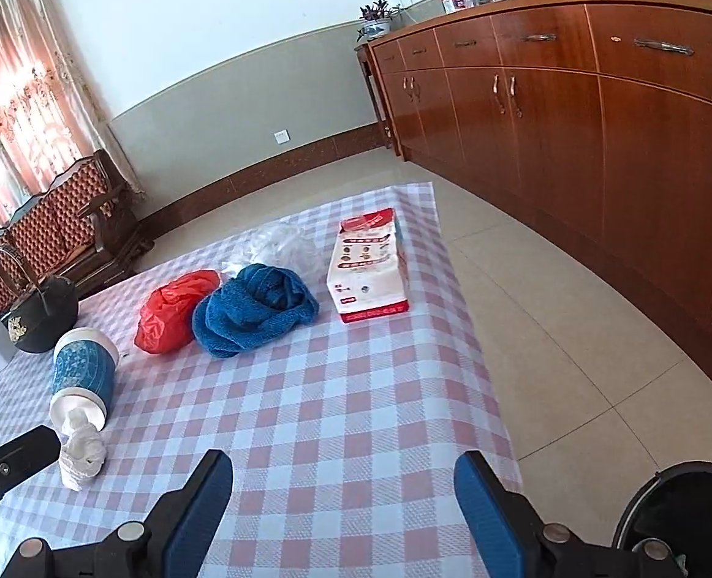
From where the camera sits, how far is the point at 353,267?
0.27 meters

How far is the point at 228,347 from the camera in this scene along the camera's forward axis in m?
0.27

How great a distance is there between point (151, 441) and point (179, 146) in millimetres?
2608

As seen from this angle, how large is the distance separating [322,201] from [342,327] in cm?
179.4

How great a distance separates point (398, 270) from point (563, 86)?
86.6 centimetres

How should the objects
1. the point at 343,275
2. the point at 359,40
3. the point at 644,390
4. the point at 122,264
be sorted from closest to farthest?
the point at 343,275, the point at 644,390, the point at 122,264, the point at 359,40

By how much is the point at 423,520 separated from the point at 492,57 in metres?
1.23

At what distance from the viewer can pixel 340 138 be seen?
2.57 metres

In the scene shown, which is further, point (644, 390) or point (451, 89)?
point (451, 89)

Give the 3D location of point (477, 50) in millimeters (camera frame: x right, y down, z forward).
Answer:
(391, -796, 1003)

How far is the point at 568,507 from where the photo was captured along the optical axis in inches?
18.64

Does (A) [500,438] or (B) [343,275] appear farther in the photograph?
(B) [343,275]

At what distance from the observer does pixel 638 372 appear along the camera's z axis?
2.093 feet

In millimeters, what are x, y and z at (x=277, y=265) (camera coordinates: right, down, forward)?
(-67, -21, 317)

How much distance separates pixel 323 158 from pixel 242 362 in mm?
2561

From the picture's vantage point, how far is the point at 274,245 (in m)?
0.32

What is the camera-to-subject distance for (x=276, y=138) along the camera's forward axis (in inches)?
97.59

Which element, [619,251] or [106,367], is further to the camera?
[619,251]

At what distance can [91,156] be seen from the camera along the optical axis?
2038mm

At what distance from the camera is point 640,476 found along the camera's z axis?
464 mm

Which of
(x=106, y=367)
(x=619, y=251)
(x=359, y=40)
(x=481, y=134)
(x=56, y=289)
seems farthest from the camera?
(x=359, y=40)

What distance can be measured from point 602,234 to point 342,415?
93.8 cm

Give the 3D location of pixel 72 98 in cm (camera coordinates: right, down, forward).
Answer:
(-192.5, -147.6, 184.2)
